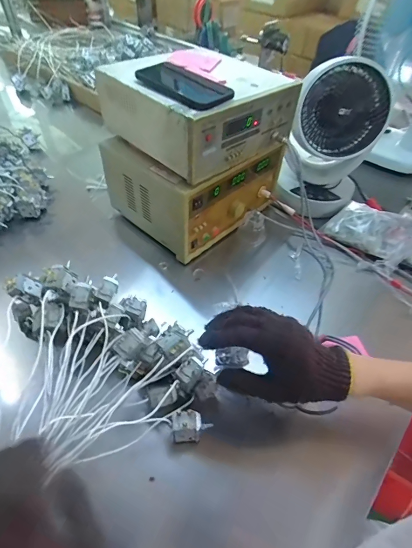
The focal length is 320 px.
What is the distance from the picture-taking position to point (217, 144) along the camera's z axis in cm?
51.9

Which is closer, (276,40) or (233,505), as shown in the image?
(233,505)

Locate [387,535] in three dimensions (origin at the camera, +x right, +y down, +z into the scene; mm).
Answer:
(184, 265, 324)

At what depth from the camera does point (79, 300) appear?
440mm

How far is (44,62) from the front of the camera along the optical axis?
3.869 ft

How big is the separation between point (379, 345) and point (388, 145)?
0.655 meters

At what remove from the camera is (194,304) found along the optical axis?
23.67 inches

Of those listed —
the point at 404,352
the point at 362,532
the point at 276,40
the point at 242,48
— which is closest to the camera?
the point at 362,532

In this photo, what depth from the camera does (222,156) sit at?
1.781 ft

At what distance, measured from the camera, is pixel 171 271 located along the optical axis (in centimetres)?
65.0

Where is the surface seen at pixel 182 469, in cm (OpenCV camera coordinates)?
(-3.6, 29.9, 48.7)

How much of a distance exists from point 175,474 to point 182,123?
1.714 feet

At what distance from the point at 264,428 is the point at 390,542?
0.714 feet

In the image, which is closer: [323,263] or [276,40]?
[323,263]

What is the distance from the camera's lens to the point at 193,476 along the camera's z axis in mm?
486

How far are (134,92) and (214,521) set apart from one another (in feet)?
2.197

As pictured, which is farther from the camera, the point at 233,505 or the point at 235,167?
the point at 235,167

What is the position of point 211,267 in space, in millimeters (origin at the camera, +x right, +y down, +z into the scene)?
(11, -14, 671)

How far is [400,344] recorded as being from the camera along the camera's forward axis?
654mm

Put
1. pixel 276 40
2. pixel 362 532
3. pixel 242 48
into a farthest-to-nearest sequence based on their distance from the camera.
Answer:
pixel 242 48 → pixel 276 40 → pixel 362 532

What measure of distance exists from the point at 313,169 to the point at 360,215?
0.598 feet

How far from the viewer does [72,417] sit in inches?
15.93

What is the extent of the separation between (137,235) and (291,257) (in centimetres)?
34.8
